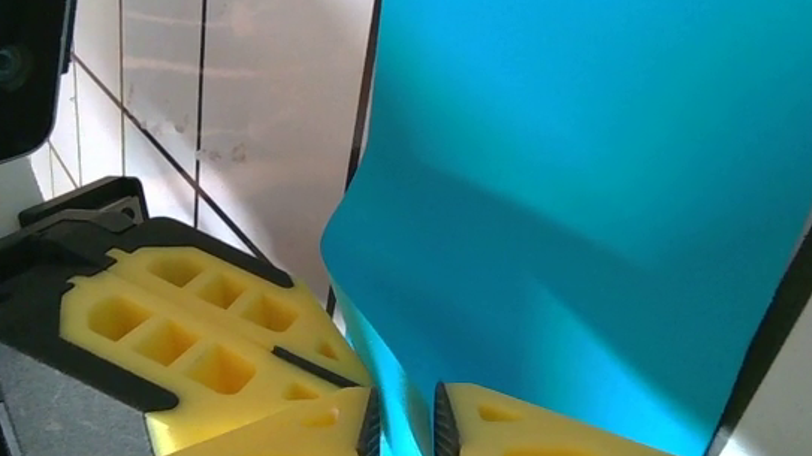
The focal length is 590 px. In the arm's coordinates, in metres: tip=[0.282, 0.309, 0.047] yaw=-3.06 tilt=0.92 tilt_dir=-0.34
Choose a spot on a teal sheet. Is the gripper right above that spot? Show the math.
Teal sheet: at (627, 27)
Where the gripper would land: (547, 355)
Offset right in the image ~ 0.016 m
Offset up in the image ~ 0.060 m
Image right, in the arm's axes = (cos(yaw), sin(yaw)) = (cos(-3.06), sin(-3.06)) = (-0.997, -0.082)
Image up, in the arm's axes = (-sin(yaw), cos(yaw)) = (0.082, -0.997)
Move = offset right * image right + offset up * image up = 0.016 * (-0.997, -0.082) + 0.060 * (0.082, -0.997) = (-0.011, -0.061) m
Goal = tip + move = (0.282, 0.309) + (-0.011, -0.061) = (0.271, 0.248) m
Length of the move = sqrt((-0.011)**2 + (-0.061)**2) = 0.062 m
Lined up (within 0.02 m)? 0.062 >= 0.02, so no
